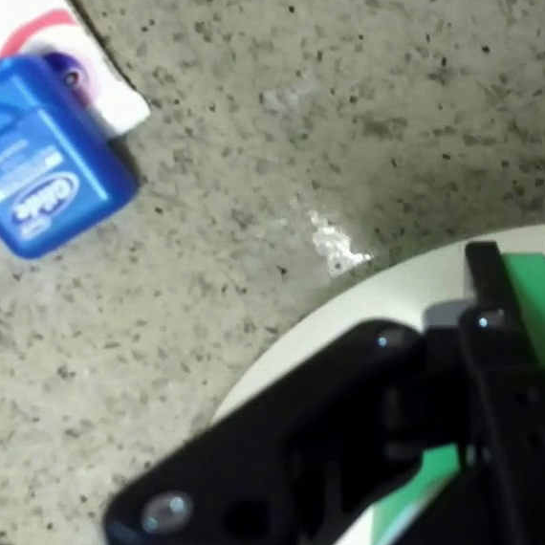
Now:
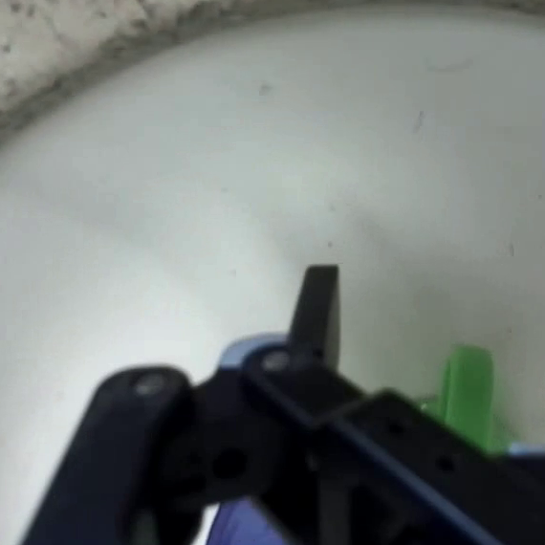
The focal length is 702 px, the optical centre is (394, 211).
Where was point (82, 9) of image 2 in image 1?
[240, 344]
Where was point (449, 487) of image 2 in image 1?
on the gripper
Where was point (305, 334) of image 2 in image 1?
on the gripper
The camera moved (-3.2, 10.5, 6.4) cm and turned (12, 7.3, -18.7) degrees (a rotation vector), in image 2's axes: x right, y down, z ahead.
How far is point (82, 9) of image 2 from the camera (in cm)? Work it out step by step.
In image 1: (240, 344)
Lens distortion: small
Corrected for the turn = (240, 344) rotated by (-12, -7.3, 18.7) degrees = (68, 432)
Shift in y = 432 - 9 = 423 px
Pixels from centre = 432 - 211 = 221 px
Depth = (focal length × move down - pixels from centre × move ahead) / shift = (702 × 10.5 - 221 × 6.4) / 423 = (7371 - 1414.4) / 423 = 5956.6 / 423 = 14.1 cm
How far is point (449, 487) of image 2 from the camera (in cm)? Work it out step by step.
In image 1: it moves with the camera, so can't triangulate
Estimated depth ≈ 8.1 cm
